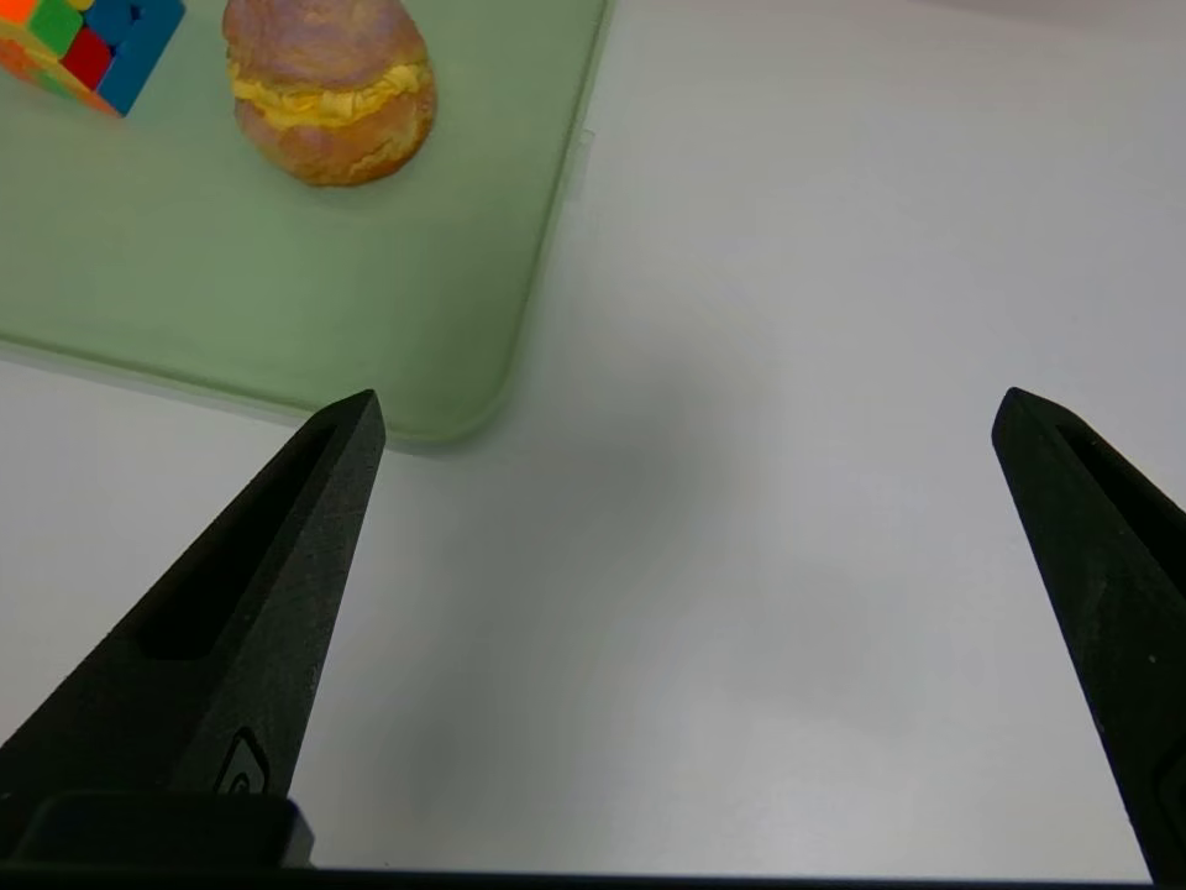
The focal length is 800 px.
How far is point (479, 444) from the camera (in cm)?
29.9
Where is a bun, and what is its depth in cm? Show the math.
Pixel: (334, 87)
Edge pixels: (234, 93), (435, 93)
Size in the image = 435 - 234 = 201 px
Real size ≈ 7.0 cm
Depth = focal length × real size / size in the image = 800 × 7.0 / 201 = 27.9 cm
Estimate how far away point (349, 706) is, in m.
0.285
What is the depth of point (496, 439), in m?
0.299
